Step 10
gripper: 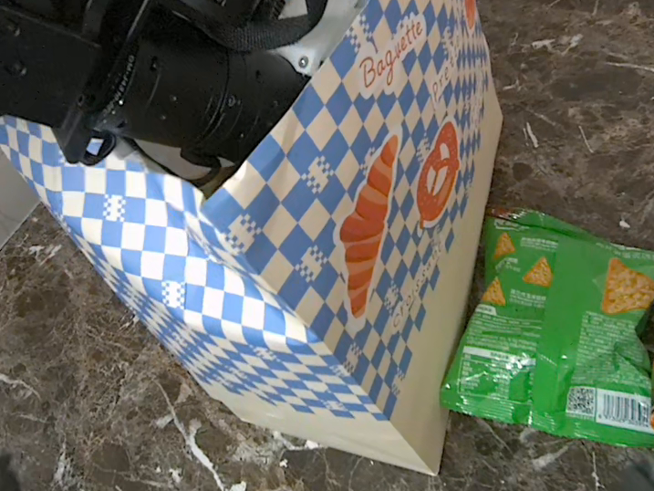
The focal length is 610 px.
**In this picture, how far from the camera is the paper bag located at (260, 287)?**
0.231 meters

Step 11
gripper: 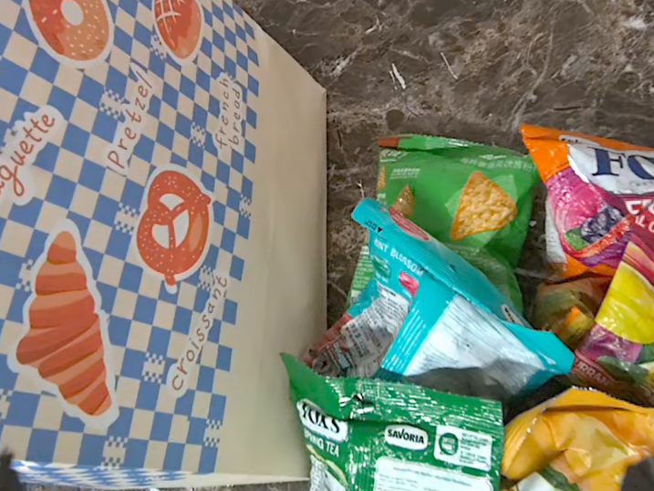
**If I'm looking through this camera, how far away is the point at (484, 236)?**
0.357 meters

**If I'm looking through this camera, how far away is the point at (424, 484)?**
0.318 meters

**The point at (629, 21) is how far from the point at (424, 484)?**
0.294 meters

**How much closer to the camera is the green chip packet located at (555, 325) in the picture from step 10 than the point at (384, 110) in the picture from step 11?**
0.092 meters

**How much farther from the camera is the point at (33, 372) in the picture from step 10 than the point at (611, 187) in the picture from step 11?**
0.265 meters

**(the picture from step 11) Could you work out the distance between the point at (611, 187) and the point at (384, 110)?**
0.203 meters

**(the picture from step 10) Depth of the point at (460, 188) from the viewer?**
0.365 meters

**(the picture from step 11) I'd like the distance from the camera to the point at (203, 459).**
0.308 meters

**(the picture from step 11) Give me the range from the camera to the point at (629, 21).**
0.385 meters

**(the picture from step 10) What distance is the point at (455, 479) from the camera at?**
0.405 meters

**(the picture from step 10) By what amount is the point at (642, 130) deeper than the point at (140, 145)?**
0.222 meters

